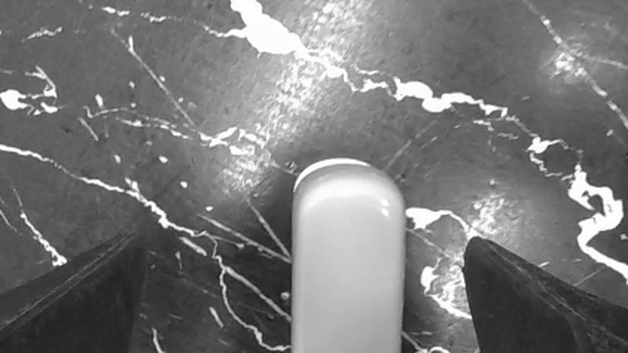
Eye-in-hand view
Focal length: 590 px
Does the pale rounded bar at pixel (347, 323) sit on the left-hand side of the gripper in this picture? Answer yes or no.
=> no
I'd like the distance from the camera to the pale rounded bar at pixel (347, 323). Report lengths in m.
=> 0.144m
